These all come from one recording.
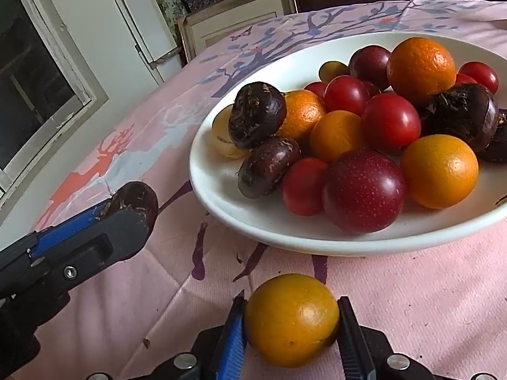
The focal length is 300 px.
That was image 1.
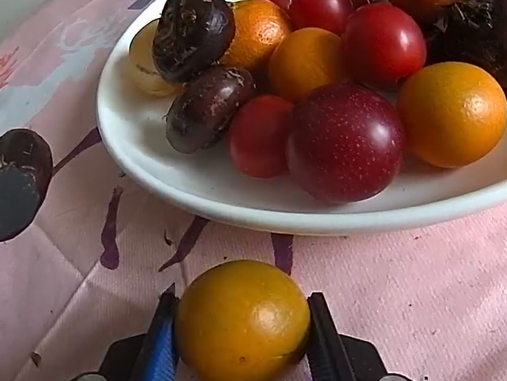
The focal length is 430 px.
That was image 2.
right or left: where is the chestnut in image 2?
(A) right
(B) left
(B)
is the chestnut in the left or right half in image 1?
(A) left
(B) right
(A)
